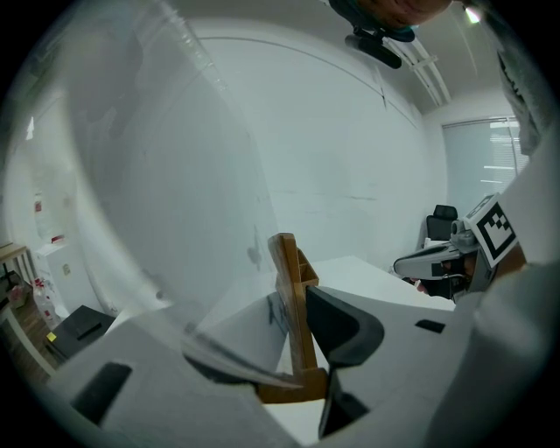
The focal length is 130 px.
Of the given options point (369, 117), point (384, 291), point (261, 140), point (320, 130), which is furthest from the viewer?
point (369, 117)

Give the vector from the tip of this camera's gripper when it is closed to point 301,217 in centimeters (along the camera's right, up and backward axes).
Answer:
(10.5, 8.7, -59.8)

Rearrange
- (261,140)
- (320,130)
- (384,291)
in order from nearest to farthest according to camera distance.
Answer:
(384,291) < (261,140) < (320,130)

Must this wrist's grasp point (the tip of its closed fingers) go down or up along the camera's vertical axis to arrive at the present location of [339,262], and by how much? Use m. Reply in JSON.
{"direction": "down", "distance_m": 0.123}

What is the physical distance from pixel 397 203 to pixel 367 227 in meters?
0.526

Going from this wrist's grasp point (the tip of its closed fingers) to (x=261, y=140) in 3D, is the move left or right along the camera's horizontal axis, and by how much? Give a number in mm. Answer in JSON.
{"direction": "left", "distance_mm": 102}

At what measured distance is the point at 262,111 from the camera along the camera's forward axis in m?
0.548

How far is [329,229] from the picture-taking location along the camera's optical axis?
78.3 centimetres

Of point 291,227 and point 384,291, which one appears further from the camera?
point 291,227

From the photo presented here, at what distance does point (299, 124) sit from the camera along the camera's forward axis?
62.0cm

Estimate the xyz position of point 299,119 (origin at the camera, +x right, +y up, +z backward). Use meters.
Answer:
(0.105, 0.576, -0.614)

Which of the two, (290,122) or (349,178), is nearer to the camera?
(290,122)

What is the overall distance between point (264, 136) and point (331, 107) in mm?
523

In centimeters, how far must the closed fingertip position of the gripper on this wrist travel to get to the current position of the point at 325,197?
70.6

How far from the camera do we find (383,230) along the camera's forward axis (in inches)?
39.04

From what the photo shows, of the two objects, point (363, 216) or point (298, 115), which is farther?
point (363, 216)

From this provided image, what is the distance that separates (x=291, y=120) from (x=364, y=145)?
57.8cm

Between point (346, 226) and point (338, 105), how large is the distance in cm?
83.0

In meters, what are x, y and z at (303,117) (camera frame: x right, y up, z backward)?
(0.127, 0.595, -0.618)

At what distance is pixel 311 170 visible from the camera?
2.248ft

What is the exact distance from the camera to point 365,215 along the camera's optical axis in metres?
0.874

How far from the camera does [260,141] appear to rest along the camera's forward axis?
57.6 centimetres

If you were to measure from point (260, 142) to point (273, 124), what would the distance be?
0.411 ft

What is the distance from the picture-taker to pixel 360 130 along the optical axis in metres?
0.755

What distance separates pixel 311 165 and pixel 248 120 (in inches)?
15.65

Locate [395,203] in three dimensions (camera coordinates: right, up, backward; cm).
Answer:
(107.0, 19.0, -100.2)

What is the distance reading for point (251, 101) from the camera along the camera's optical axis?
0.521 m
